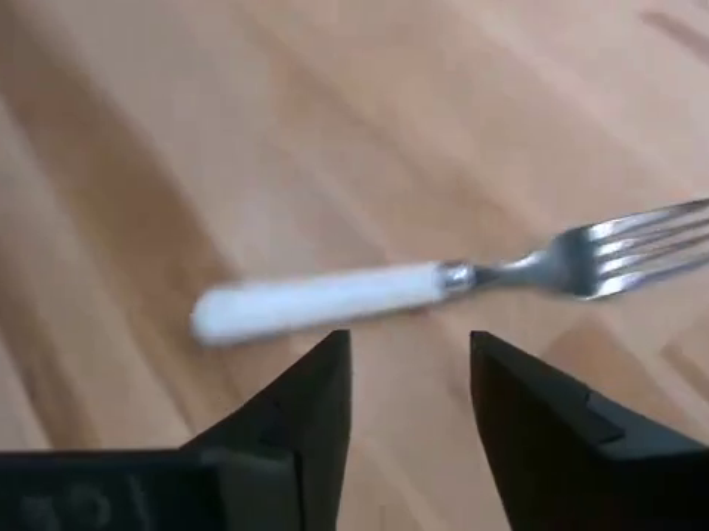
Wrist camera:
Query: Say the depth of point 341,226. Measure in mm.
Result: around 172 millimetres
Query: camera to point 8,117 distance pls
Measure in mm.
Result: around 217 millimetres
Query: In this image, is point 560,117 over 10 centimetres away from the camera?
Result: yes
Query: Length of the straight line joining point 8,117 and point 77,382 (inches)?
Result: around 5.1 inches
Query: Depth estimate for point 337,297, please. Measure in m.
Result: around 0.159 metres
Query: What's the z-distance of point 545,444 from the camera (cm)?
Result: around 6.8 centimetres
